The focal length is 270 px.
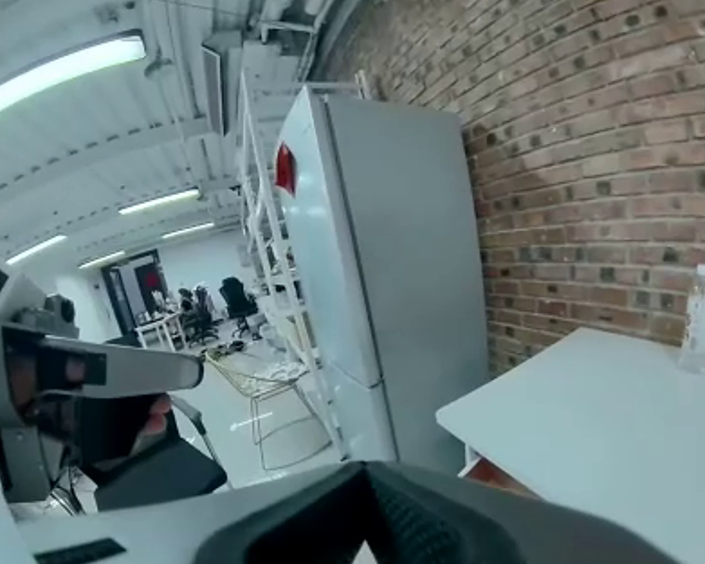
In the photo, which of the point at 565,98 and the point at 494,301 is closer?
the point at 565,98

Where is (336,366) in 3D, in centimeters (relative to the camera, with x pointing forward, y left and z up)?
(98.7, 6.3, -31.7)

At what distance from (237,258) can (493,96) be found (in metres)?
4.605

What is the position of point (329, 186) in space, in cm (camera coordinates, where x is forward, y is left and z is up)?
(67.9, 6.0, 24.0)

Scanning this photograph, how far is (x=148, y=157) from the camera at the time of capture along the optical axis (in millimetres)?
2876

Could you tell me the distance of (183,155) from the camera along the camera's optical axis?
312.5 centimetres

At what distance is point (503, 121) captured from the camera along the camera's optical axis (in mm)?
773

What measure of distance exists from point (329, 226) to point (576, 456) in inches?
27.86

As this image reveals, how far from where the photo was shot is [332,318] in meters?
0.871

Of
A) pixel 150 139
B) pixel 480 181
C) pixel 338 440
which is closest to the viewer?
pixel 480 181

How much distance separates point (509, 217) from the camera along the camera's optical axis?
84.7 centimetres

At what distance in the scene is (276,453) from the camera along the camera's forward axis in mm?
1454

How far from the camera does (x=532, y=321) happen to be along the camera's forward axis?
0.828 meters

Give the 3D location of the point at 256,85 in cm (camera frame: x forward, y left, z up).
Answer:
(112.0, 44.1, 91.0)

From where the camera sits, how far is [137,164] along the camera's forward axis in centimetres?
290.9

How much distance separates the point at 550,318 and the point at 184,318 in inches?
204.03

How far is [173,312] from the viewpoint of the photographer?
4.323 m

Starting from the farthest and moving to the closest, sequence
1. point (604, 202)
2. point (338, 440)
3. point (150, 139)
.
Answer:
point (150, 139) > point (338, 440) > point (604, 202)

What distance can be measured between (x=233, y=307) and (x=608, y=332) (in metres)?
4.807

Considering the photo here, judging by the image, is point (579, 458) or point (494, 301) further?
point (494, 301)

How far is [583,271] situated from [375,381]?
0.694 m

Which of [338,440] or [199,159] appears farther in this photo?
[199,159]

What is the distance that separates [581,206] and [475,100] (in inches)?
20.91
